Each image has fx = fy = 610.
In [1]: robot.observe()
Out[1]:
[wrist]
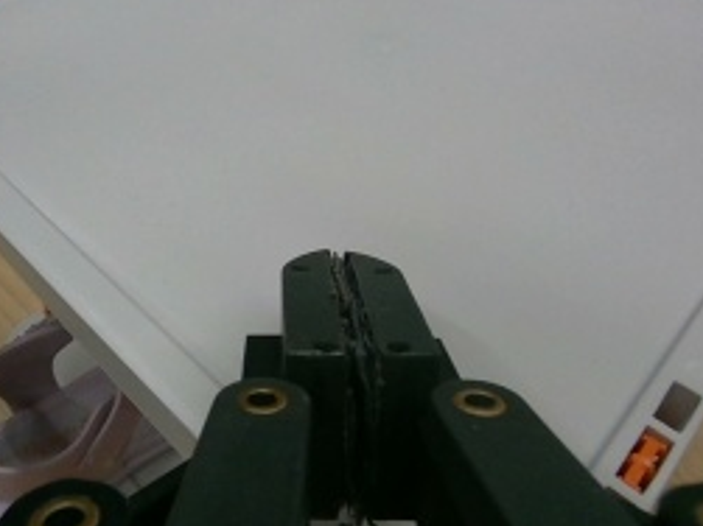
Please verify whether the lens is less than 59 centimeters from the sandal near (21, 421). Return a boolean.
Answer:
True
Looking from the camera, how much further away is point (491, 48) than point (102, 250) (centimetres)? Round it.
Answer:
7 centimeters
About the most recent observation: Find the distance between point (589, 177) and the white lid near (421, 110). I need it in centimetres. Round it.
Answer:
5 centimeters
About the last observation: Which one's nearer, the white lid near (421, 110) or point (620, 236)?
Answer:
Point (620, 236)
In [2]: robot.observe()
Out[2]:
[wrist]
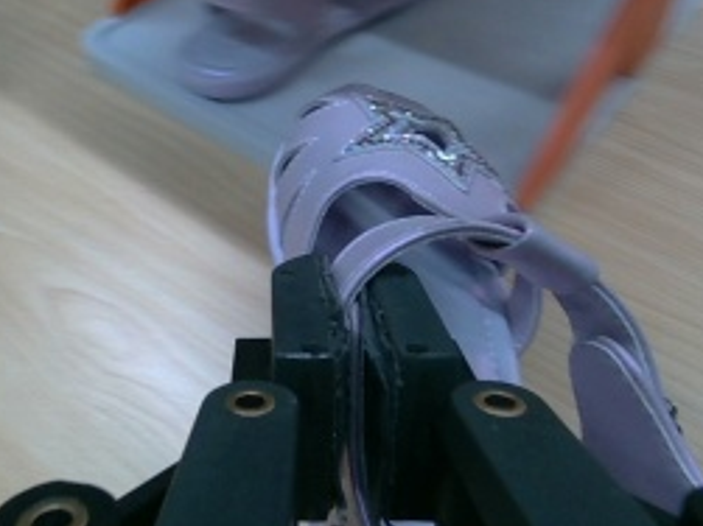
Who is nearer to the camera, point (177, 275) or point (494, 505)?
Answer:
Point (494, 505)
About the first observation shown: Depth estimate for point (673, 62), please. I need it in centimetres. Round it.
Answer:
20 centimeters
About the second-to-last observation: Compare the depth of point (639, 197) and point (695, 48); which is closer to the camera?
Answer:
Point (639, 197)
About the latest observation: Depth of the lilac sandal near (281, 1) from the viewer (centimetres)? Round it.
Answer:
25 centimeters
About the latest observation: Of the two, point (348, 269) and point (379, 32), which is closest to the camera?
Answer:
Point (348, 269)
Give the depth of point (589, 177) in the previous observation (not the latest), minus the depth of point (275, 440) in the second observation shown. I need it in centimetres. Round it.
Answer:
9 centimeters
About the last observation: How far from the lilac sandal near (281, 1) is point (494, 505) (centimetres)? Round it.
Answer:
23 centimeters
